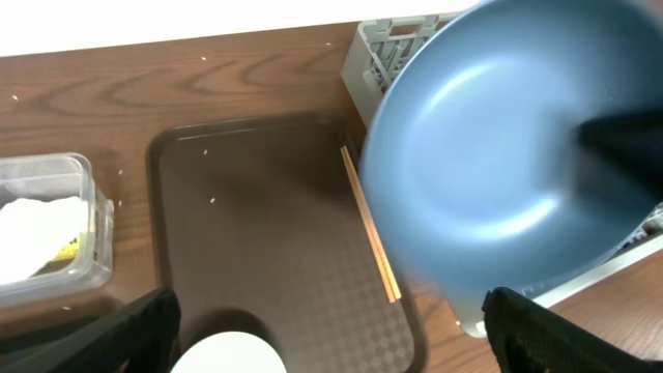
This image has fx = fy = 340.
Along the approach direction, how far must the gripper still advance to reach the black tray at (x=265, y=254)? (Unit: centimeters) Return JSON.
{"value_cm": 28.7}
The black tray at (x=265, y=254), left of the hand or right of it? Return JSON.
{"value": "left"}
